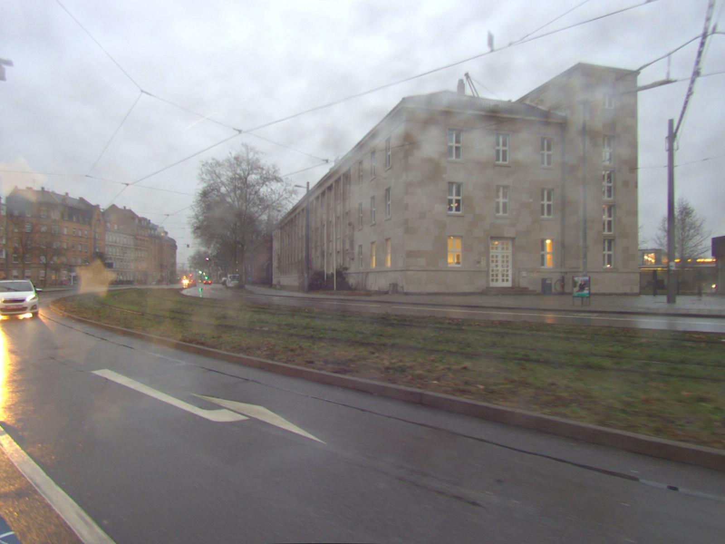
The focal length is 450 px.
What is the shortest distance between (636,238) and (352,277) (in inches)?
849

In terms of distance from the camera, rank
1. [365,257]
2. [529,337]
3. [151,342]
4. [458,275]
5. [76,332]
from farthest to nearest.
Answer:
1. [365,257]
2. [458,275]
3. [76,332]
4. [529,337]
5. [151,342]

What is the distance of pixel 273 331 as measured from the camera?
11.6 m

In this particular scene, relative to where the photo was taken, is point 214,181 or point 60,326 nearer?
point 60,326

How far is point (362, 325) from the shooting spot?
13.4 metres

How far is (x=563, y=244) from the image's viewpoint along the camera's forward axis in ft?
109

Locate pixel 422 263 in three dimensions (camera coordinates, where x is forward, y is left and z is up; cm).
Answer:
(2995, -387, 53)

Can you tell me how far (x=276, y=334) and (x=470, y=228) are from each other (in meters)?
22.7

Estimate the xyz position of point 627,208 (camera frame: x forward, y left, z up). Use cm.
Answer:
(3320, -1847, 433)

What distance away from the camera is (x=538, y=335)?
11281mm

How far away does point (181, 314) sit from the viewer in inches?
676

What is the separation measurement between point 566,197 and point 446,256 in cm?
1013

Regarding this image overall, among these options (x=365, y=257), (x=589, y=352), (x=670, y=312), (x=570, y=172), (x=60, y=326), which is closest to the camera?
(x=589, y=352)

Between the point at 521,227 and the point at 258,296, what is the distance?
2101 centimetres

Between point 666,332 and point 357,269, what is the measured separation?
28614 mm

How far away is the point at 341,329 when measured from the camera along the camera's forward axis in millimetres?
12348

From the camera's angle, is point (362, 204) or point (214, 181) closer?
point (362, 204)

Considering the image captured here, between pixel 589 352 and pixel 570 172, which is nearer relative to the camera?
pixel 589 352

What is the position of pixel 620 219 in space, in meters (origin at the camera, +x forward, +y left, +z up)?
(32.98, -17.85, 3.59)

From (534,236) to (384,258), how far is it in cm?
1056

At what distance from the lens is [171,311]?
19.1 meters

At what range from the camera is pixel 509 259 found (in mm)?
32218

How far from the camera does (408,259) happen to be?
29.6m
